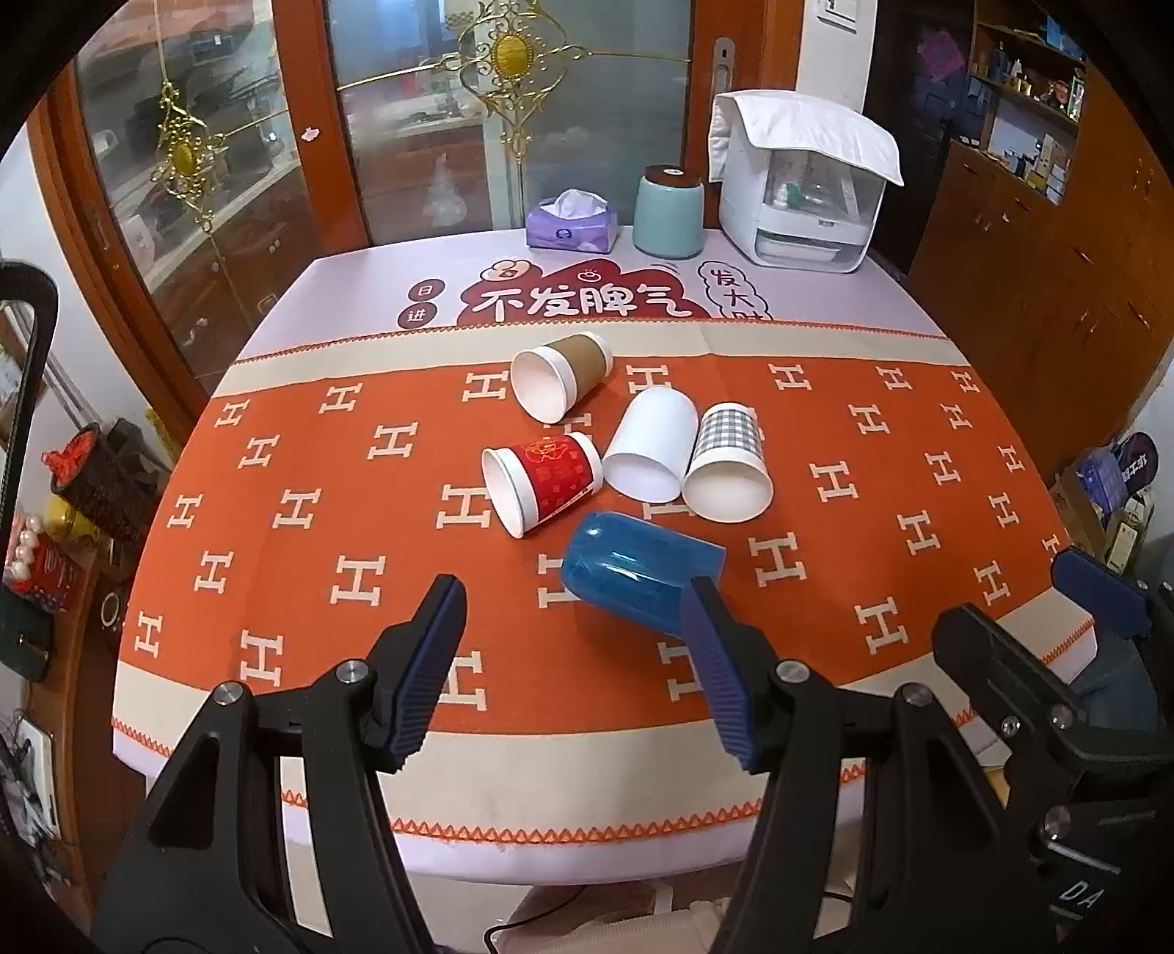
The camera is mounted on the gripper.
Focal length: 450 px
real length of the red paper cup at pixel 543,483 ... 9.6 cm
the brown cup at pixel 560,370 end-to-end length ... 10.3 cm
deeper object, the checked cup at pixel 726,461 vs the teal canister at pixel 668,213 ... the teal canister
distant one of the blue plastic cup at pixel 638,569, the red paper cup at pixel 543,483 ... the red paper cup
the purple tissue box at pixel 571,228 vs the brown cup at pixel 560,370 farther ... the purple tissue box
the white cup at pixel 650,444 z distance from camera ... 35.3 cm
